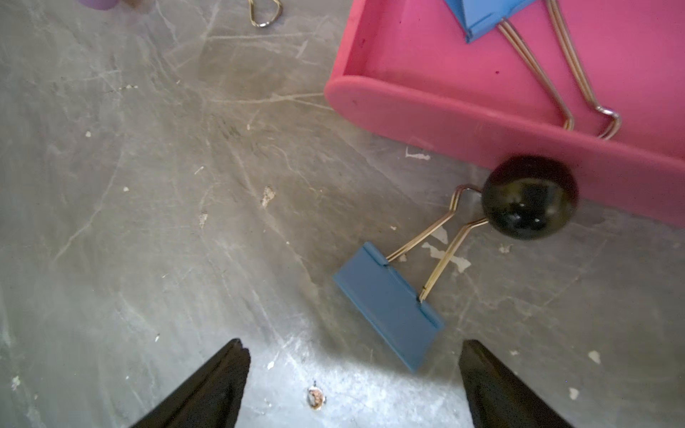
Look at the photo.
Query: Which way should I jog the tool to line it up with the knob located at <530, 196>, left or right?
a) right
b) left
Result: a)
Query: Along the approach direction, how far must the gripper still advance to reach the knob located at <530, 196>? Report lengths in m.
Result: 0.018 metres
